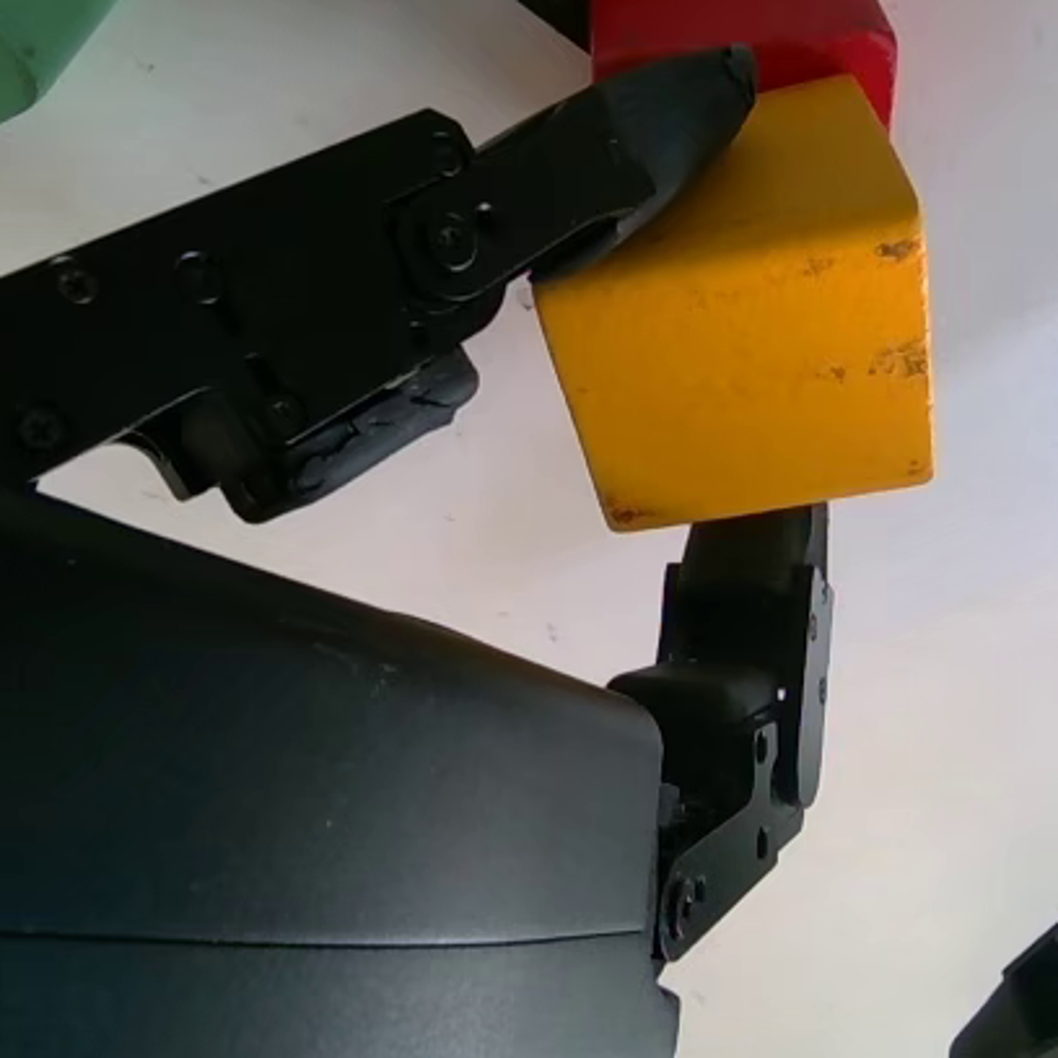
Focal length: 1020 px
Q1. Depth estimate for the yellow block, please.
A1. About 12 centimetres

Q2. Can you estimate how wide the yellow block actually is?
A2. About 4 centimetres

